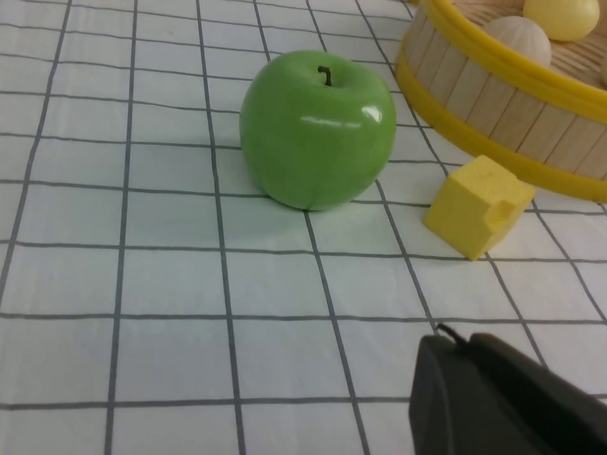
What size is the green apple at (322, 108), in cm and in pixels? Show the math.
True size ≈ 7.7 cm
Endpoints: (288, 204), (342, 57)
Apparent size = sqrt((342 - 288)^2 + (204 - 57)^2) = 157 px
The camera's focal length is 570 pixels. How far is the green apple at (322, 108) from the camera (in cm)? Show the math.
Distance = focal length * true size / apparent size = 570 * 7.7 / 157 = 28.0 cm
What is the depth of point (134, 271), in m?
0.257
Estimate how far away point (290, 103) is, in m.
0.262
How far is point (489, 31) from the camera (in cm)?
36.9
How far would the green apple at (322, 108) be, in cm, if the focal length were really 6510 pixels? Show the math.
Distance = focal length * true size / apparent size = 6510 * 7.7 / 157 = 319.3 cm
